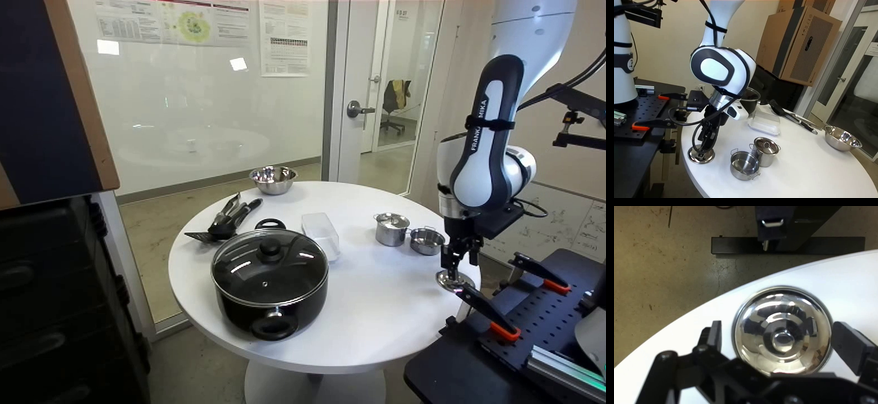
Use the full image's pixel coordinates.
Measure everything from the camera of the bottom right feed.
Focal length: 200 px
How far back from the lens is the lid at (782, 316)? Answer: 18.1 centimeters
What's the depth of the surface at (797, 271) in this frame? Answer: 18.3 centimeters
Is it the surface at (827, 323) or the surface at (650, 294) that's farther from the camera? Answer: The surface at (650, 294)
Compare the depth of the surface at (690, 380) and the surface at (717, 291); which is closer to the camera? Answer: The surface at (690, 380)
Quick check: how far is the surface at (744, 319) from the lid at (782, 316)? Answer: 3.4 centimeters
depth of the surface at (744, 319) Answer: 18.8 centimeters
What's the camera depth reading for the surface at (636, 367)? Answer: 20.4 centimeters
